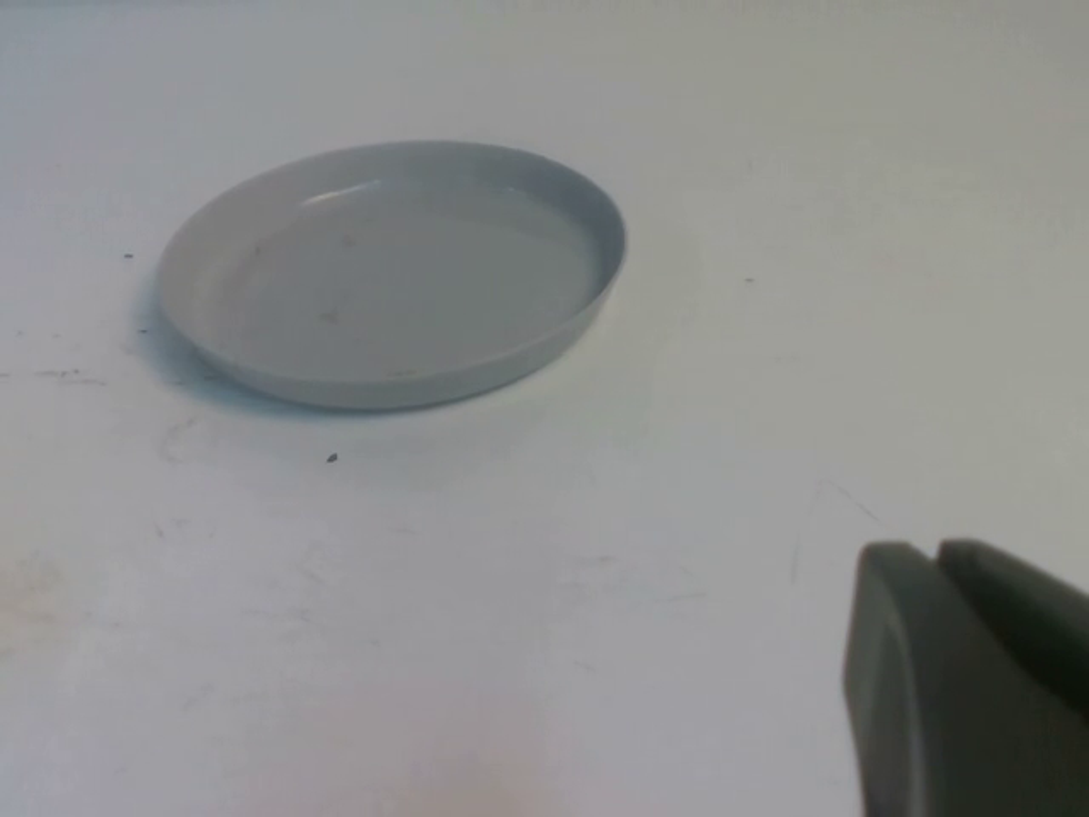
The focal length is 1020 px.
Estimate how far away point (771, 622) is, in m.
0.29
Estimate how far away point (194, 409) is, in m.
0.36
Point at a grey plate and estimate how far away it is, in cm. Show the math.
Position in the image: (579, 290)
Edges: (155, 290), (622, 264)
Size in pixels = sqrt((622 - 155)**2 + (290 - 264)**2) = 468 px
True size ~ 18.2 cm
Distance from the camera = focal length * true size / size in pixels = 1020 * 18.2 / 468 = 39.7 cm
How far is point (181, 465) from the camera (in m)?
0.34
